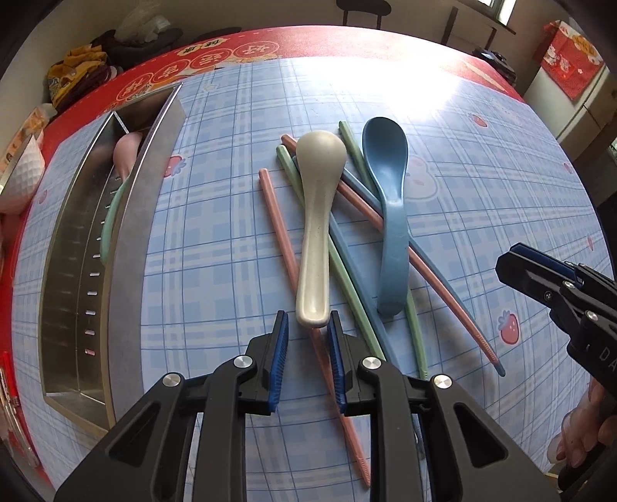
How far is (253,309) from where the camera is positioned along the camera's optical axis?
13.1 centimetres

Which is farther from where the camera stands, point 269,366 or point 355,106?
point 355,106

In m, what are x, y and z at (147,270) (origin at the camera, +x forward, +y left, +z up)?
(0.137, 0.109, -0.009)

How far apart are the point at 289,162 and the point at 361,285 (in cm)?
9.8

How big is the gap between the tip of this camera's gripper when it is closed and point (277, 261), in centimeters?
3.8

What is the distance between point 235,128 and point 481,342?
25.1cm

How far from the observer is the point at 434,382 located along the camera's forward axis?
0.064 meters

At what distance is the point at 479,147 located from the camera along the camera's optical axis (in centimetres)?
18.5

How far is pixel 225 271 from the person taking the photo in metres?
0.138

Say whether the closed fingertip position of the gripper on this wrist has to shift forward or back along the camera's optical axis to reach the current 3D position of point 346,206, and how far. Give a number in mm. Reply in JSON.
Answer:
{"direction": "forward", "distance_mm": 23}

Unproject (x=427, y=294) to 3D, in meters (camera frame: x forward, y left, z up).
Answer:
(0.134, -0.076, -0.024)

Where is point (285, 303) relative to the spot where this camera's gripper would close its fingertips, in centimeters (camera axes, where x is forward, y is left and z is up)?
(0.2, 1.2, 0.9)

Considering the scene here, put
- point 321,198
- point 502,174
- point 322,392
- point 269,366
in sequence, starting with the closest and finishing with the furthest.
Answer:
point 269,366, point 322,392, point 321,198, point 502,174

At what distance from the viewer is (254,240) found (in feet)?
0.476

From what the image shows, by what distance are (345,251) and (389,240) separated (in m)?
0.028

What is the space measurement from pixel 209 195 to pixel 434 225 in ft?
0.532

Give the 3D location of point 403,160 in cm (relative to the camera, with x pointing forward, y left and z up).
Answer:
(15.2, -7.0, 7.0)

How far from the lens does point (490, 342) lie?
4.79 inches

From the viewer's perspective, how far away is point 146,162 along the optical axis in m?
0.128

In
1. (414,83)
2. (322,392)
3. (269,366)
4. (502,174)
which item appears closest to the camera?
(269,366)

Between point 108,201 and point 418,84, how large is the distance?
37.5cm

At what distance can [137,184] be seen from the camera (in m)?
0.120

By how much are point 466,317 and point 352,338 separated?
0.079 meters

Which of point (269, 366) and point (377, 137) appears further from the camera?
point (377, 137)

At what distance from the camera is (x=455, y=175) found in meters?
0.168

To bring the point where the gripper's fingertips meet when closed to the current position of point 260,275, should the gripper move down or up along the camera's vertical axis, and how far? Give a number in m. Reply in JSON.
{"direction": "up", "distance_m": 0.024}

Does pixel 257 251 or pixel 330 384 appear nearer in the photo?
pixel 330 384
